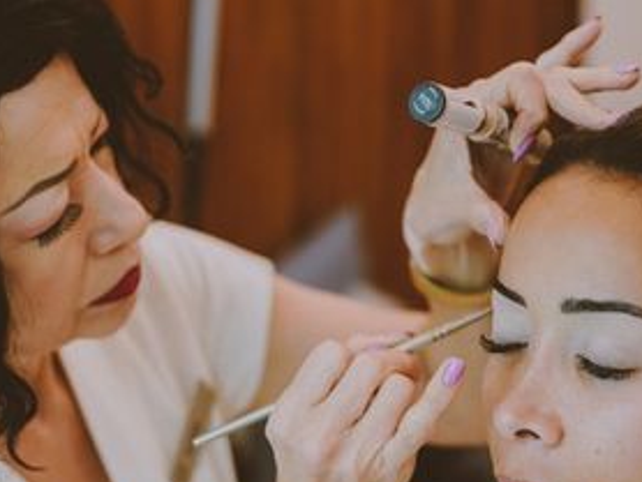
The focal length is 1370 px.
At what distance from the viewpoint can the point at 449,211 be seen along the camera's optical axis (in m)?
0.90

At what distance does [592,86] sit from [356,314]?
1.38ft

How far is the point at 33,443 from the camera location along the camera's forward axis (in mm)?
1047

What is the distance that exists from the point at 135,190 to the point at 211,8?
0.23 meters

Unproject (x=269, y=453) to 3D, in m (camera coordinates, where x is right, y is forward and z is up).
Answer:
(-0.04, 1.14, -0.18)

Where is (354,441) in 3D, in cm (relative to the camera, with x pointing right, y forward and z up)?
(2, 77, -11)

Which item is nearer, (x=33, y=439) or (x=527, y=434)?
(x=527, y=434)

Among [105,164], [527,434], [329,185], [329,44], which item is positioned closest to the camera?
[527,434]

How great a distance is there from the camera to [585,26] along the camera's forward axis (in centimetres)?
86

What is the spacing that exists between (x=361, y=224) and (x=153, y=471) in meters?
0.38

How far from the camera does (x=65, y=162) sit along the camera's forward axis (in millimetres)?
864

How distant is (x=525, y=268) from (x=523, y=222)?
0.04m

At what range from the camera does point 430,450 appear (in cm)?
108

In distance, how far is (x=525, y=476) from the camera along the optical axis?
2.62ft

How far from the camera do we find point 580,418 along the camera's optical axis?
772mm

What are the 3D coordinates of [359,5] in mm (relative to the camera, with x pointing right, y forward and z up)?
(46, 1700, 290)

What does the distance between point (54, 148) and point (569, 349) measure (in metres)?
0.34

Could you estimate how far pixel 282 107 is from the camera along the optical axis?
180 cm

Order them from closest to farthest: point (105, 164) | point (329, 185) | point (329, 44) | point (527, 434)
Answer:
point (527, 434) < point (105, 164) < point (329, 185) < point (329, 44)

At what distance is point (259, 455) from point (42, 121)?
1.34ft

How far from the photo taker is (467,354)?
2.85ft

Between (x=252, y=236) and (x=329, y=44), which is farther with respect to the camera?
(x=329, y=44)

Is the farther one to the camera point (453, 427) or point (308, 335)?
point (308, 335)
